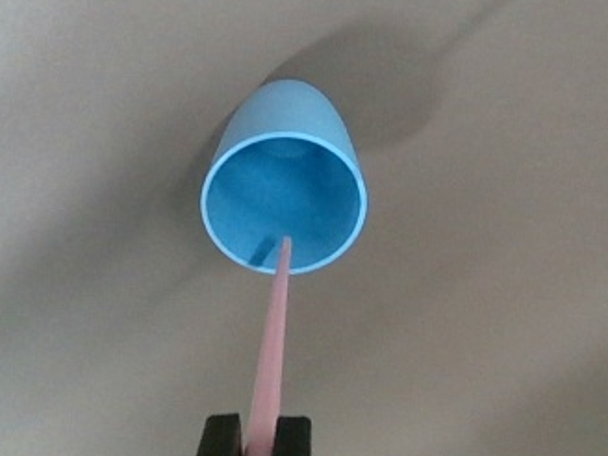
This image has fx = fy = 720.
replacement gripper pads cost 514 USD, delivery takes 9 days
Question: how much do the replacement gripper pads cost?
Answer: 514 USD

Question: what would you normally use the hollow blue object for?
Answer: holding drinks

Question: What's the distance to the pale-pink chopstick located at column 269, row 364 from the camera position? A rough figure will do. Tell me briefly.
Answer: 200 millimetres or so.

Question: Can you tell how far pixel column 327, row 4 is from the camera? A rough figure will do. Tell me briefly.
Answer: About 390 millimetres from the camera.

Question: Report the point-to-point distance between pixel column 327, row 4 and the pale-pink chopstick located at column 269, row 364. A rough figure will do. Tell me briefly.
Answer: approx 250 millimetres

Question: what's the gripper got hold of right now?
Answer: a thin pink stick

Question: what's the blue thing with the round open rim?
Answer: It's a plain blue cup.

